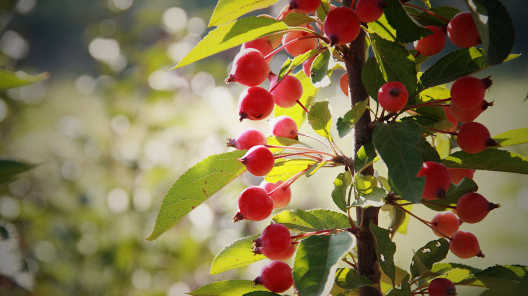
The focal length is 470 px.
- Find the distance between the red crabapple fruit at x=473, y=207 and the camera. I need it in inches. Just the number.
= 7.6
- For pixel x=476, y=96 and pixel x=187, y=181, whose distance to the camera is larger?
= pixel x=187, y=181
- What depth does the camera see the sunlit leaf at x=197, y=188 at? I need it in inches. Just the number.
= 8.5
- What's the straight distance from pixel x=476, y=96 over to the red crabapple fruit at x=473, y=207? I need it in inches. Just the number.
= 1.8
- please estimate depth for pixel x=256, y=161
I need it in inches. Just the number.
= 7.9
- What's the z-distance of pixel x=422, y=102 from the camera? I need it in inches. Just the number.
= 8.4
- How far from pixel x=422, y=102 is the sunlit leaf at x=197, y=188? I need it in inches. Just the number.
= 4.3
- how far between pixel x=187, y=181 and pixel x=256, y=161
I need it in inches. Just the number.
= 1.5
